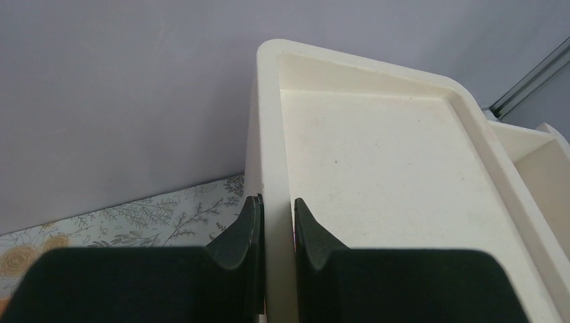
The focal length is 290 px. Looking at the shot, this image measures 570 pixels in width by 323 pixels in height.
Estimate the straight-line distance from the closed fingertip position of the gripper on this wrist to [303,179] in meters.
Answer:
0.040

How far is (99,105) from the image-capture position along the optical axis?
257 mm

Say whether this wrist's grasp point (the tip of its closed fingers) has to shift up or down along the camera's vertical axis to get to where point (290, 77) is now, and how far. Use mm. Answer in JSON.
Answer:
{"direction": "up", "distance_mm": 83}

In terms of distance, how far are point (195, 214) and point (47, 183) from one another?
0.174 meters

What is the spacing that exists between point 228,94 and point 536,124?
0.669 metres

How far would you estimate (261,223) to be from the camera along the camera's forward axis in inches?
4.12

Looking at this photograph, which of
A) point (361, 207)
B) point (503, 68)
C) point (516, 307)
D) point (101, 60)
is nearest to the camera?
point (516, 307)

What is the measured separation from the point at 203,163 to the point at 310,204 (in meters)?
0.259

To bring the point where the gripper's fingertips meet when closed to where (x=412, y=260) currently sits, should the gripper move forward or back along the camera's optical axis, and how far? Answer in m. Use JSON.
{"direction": "back", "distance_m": 0.116}

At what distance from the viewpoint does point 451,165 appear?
0.225 meters

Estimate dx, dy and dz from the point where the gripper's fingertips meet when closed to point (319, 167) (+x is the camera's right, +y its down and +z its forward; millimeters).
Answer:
(25, -17, 47)

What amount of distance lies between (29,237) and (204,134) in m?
0.267

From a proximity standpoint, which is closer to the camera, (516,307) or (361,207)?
(516,307)

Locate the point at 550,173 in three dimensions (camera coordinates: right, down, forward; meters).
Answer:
(0.273, 0.009, 0.295)

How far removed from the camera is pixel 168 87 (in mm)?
270

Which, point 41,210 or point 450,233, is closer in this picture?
point 450,233

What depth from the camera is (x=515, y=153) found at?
1.030 feet

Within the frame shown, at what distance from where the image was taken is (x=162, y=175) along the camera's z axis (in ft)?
1.270

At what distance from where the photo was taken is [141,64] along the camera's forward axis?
24.0cm

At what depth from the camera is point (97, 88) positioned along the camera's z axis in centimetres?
24.3

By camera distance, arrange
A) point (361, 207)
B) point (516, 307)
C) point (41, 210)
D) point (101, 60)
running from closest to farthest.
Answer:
1. point (516, 307)
2. point (361, 207)
3. point (101, 60)
4. point (41, 210)

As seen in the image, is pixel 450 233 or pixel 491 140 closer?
pixel 450 233

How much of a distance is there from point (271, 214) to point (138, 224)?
0.335 meters

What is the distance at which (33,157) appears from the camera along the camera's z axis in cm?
27.8

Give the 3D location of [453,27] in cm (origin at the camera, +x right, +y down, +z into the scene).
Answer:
(21.0, -17.2, 36.1)

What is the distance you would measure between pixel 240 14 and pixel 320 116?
0.108m

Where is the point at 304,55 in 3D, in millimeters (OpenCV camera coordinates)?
(13, -77, 204)
